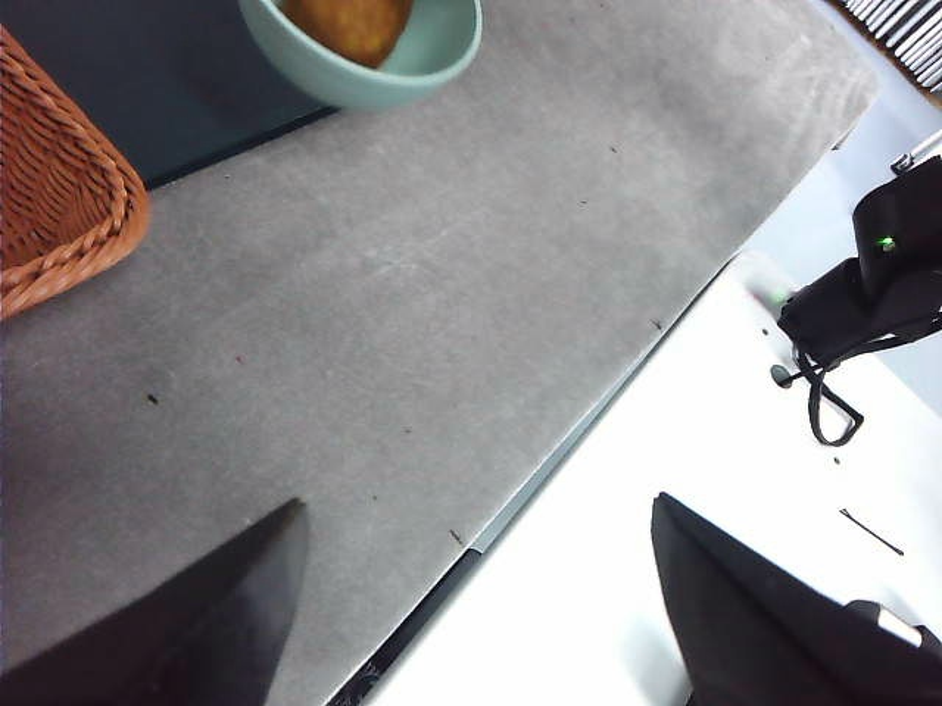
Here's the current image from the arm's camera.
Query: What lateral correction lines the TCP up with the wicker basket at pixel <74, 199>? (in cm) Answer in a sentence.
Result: The sideways correction needed to align the end effector with the wicker basket at pixel <74, 199> is 17.7 centimeters to the left.
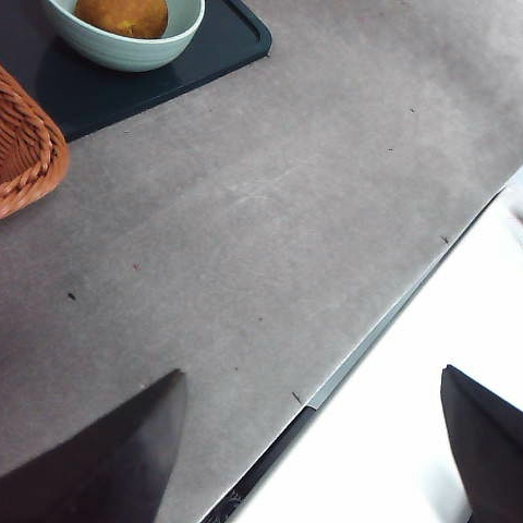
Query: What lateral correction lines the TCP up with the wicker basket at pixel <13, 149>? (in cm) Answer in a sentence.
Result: The sideways correction needed to align the end effector with the wicker basket at pixel <13, 149> is 17.7 centimeters to the left.
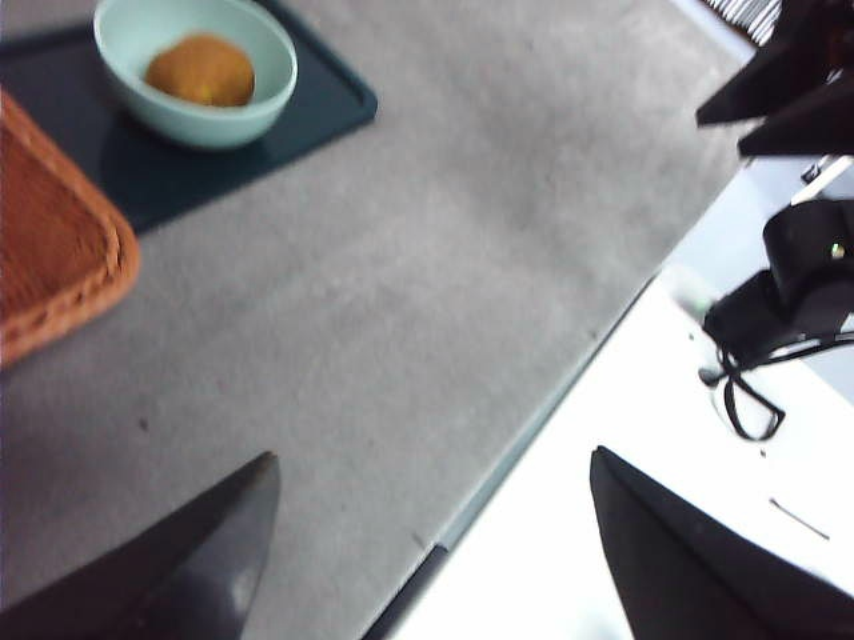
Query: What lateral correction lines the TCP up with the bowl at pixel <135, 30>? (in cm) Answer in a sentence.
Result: The sideways correction needed to align the end effector with the bowl at pixel <135, 30> is 20.0 centimeters to the left.
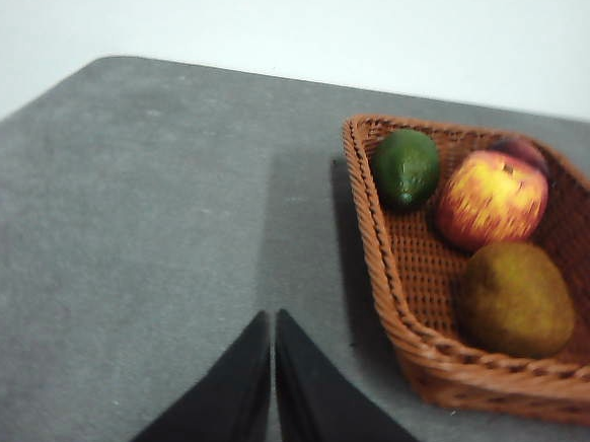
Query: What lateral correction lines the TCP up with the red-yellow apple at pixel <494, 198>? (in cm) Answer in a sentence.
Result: The sideways correction needed to align the end effector with the red-yellow apple at pixel <494, 198> is 14.9 centimeters to the right.
